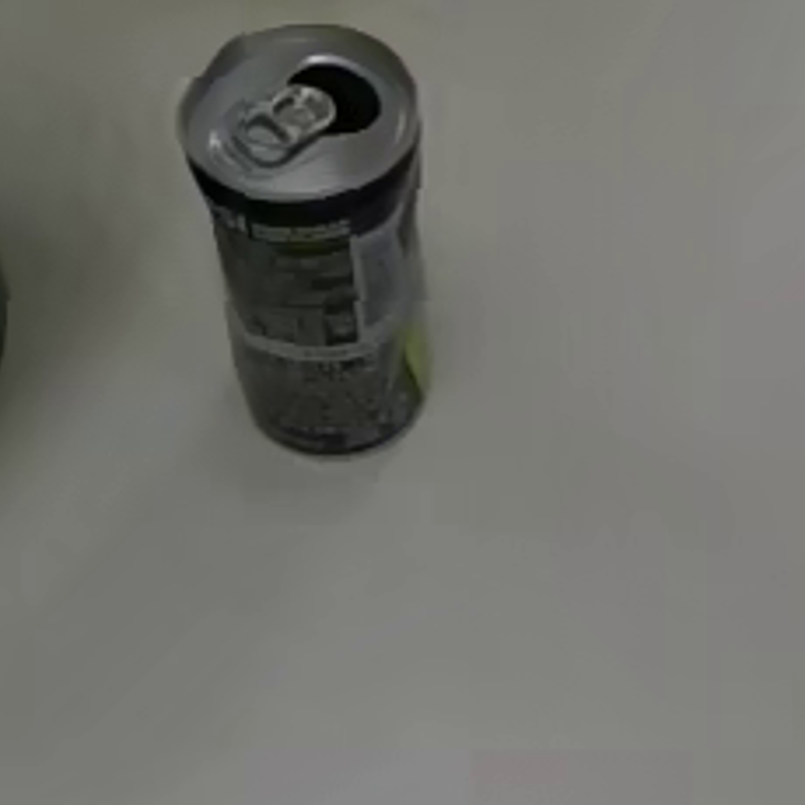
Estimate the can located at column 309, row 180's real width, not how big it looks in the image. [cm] 4.5
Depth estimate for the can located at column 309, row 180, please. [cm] 28.8
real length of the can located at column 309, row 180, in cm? 11.1
